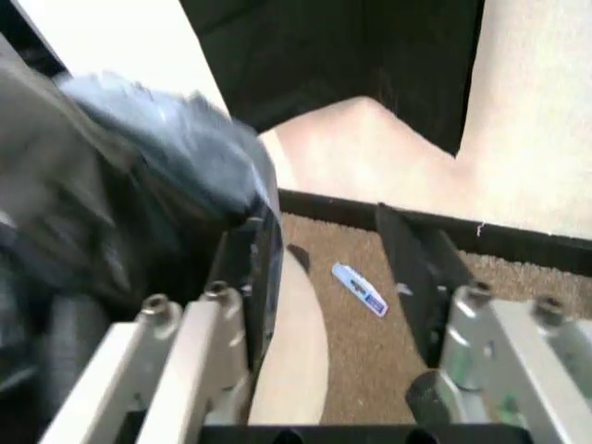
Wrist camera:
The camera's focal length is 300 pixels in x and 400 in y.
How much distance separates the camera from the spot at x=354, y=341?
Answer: about 46.7 cm
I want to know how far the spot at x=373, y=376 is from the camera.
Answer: about 43.7 cm
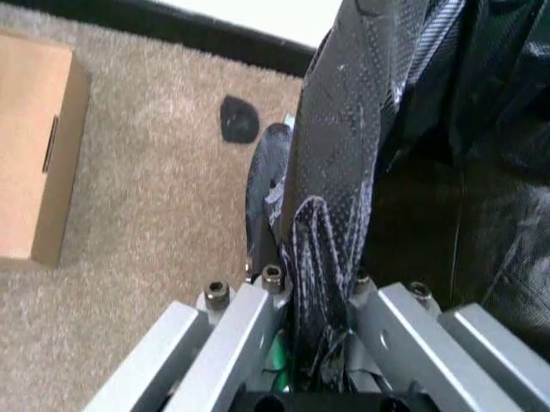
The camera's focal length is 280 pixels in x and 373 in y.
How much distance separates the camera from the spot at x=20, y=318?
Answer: about 29.0 cm
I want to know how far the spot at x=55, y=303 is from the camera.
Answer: about 30.2 cm
